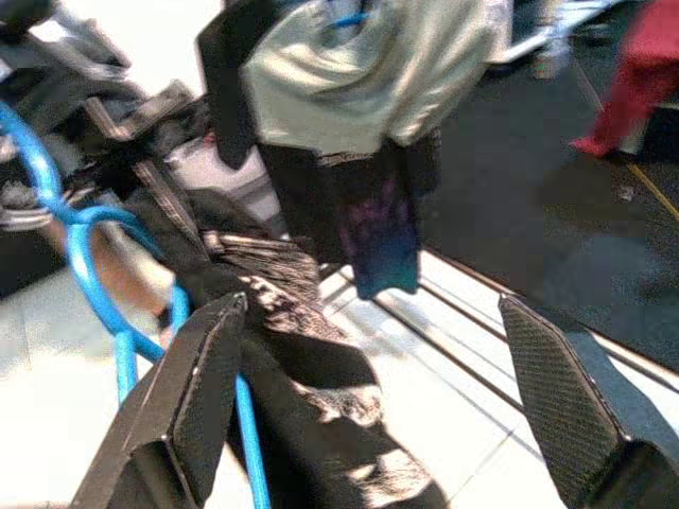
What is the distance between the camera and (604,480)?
0.236 feet

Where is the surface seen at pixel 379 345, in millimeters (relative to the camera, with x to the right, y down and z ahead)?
(96, 221, 1003)

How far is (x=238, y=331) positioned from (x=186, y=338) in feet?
0.06

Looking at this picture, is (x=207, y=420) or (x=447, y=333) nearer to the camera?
(x=207, y=420)

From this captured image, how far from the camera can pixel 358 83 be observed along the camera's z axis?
613 millimetres

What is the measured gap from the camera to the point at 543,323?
0.09 metres

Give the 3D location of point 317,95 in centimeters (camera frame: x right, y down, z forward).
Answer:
(-3.0, -22.7, 62.5)

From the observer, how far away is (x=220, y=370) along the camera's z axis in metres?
0.09

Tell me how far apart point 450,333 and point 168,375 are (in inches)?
37.47

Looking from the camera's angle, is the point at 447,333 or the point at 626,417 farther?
the point at 447,333

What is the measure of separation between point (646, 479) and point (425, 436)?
867mm

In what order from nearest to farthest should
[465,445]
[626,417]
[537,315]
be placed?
[626,417]
[537,315]
[465,445]

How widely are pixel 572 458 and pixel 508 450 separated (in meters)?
0.85

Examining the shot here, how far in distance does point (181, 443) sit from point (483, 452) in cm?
88.2

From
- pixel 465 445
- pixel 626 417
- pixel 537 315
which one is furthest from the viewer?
pixel 465 445

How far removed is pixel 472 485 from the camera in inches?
31.08

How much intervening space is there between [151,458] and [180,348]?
0.02m

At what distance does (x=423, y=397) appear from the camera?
2.953 feet

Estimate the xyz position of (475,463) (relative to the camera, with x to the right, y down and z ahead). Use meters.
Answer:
(0.261, 0.405, 0.810)

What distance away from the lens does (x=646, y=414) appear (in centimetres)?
6.9

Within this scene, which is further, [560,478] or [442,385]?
[442,385]

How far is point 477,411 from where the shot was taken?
0.86 metres

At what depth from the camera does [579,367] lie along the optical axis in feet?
0.26
